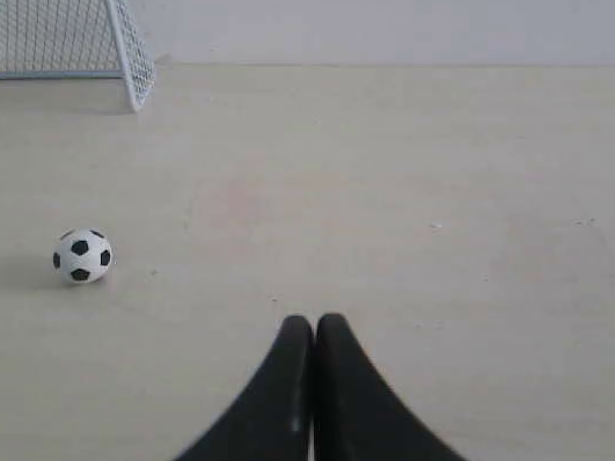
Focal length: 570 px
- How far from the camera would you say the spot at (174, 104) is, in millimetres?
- Estimated at 596 millimetres.
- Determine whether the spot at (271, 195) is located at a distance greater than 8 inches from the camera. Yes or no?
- Yes.
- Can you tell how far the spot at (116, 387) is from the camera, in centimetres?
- That's 32.7 centimetres.
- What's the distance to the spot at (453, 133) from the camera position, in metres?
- It's 0.534 metres away.
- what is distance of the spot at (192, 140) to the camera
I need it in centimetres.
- I'd estimate 53.5 centimetres.
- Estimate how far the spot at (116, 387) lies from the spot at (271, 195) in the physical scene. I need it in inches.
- I get 7.7 inches.
